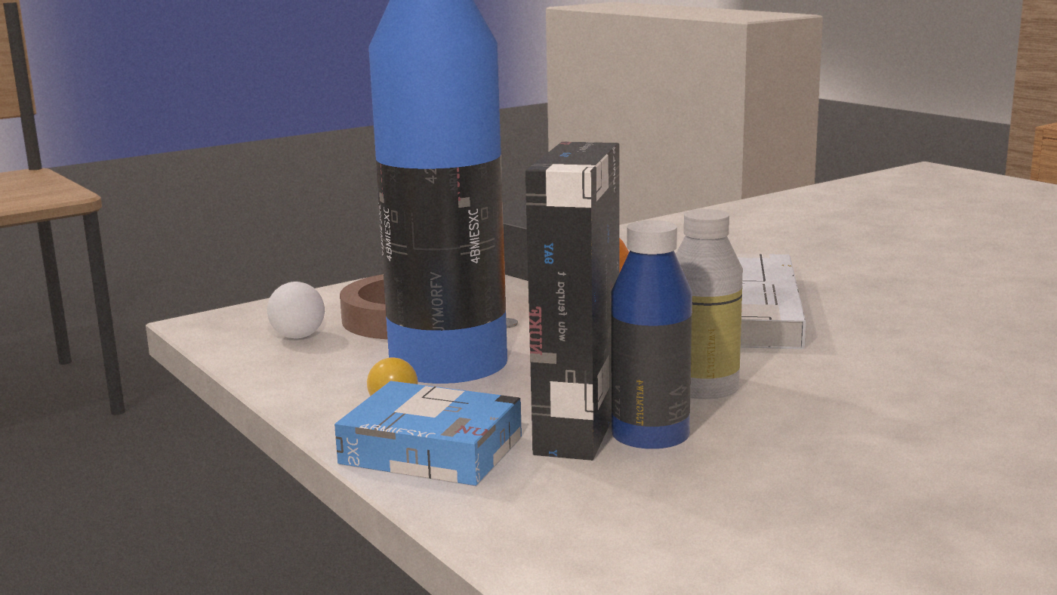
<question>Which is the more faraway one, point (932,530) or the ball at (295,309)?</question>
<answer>ball at (295,309)</answer>
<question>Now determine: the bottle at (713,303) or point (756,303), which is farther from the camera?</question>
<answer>point (756,303)</answer>
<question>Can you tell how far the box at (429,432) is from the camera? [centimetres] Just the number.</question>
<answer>69.2</answer>
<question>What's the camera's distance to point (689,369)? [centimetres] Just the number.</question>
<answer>72.8</answer>
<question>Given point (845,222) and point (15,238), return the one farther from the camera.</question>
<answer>point (15,238)</answer>
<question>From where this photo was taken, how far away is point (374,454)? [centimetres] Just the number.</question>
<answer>70.5</answer>
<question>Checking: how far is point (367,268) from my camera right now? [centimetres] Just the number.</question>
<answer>345.4</answer>
